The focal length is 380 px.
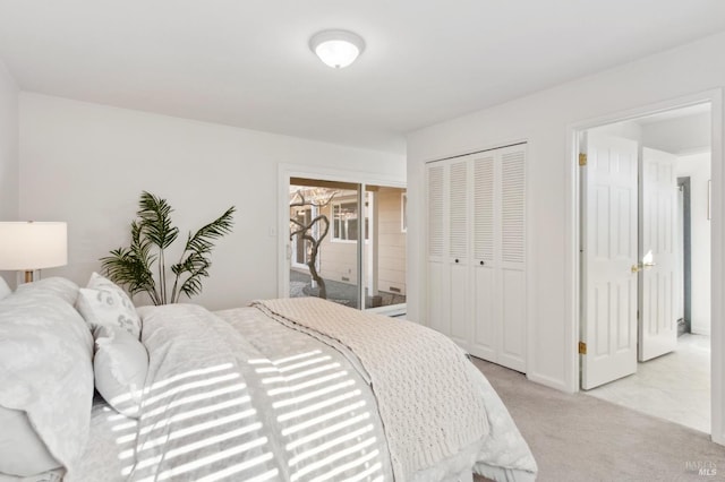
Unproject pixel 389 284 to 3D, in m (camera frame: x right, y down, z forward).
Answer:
(0.39, 0.64, 5.54)

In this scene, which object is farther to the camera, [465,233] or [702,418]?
[465,233]

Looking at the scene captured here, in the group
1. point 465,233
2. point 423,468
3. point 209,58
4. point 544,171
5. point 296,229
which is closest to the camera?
point 423,468

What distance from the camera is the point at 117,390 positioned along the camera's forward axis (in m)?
1.24

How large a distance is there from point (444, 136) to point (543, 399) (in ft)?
8.46

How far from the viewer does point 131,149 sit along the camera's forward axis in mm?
3516

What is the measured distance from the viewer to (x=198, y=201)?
12.7 feet

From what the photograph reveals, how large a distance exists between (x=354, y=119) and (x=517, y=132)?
5.07 feet

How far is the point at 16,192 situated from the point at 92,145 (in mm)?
675

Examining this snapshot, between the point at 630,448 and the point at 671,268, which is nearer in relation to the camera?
the point at 630,448

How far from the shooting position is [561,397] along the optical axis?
2828 mm

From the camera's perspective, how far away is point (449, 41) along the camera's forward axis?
2.28 meters

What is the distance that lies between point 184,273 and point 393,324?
2634 mm

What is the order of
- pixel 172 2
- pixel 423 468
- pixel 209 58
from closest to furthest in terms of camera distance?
1. pixel 423 468
2. pixel 172 2
3. pixel 209 58

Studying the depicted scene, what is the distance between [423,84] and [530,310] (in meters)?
2.06

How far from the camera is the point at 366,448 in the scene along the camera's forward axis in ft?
4.58

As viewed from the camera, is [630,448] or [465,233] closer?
[630,448]

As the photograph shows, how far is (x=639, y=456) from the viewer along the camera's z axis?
6.81 ft

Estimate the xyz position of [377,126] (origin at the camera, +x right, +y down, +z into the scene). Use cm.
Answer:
(16, -123, 405)

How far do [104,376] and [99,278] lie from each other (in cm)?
99

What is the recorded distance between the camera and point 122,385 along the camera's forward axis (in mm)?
1249

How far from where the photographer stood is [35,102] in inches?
122

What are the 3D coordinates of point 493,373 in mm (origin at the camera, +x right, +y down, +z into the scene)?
(1137, 1157, 3293)
